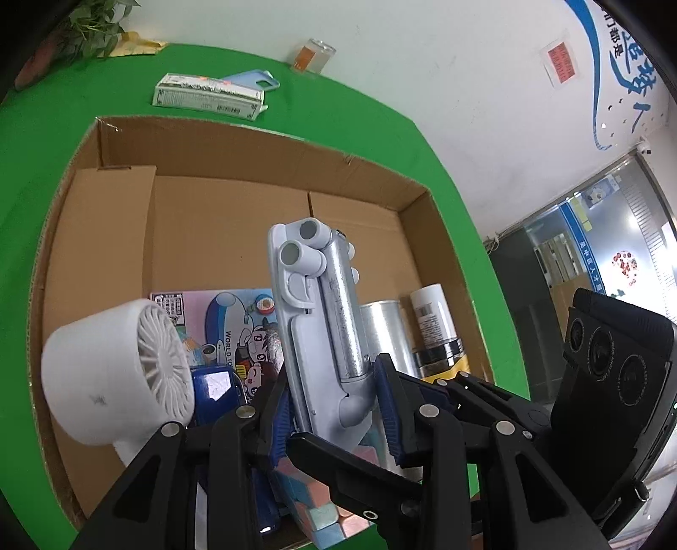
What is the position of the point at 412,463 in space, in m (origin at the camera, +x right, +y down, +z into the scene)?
(0.023, 0.054, 0.067)

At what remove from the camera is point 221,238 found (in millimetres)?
242

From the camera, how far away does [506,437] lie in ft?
0.206

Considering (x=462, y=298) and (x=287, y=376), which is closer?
(x=287, y=376)

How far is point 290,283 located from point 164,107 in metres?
0.407

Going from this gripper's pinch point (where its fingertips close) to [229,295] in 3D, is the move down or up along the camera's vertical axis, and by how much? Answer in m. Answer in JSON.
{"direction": "up", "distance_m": 0.033}

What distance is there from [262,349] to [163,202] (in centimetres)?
18.1

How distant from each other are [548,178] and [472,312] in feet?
6.574

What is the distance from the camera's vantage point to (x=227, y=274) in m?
0.234

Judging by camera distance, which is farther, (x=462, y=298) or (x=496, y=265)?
(x=496, y=265)

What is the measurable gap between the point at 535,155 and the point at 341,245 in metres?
1.785

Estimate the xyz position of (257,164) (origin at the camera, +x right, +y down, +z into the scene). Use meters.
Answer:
(-0.089, -0.141, 0.251)

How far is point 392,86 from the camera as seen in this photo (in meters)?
0.651

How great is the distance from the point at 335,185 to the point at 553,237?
104.51 inches

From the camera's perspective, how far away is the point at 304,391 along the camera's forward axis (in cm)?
10.3

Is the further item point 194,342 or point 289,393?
point 194,342

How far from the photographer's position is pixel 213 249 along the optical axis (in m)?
0.234

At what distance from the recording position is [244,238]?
256mm

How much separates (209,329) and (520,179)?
198.7 centimetres

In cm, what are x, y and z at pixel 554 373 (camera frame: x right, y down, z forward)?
(218.2, 81.7, 187.0)

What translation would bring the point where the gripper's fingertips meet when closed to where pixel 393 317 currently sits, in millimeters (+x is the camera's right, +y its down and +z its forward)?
(47, -14, 88)

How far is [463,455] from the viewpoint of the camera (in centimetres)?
5.8

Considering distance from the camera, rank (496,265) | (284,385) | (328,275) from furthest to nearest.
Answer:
(496,265), (328,275), (284,385)

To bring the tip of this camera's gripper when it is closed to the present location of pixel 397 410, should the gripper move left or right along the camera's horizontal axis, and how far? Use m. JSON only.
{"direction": "right", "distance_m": 0.022}

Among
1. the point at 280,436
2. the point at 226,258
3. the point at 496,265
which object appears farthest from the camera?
the point at 496,265

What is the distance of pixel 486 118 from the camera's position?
2.700 feet

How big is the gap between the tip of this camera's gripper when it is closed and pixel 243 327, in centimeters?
9.9
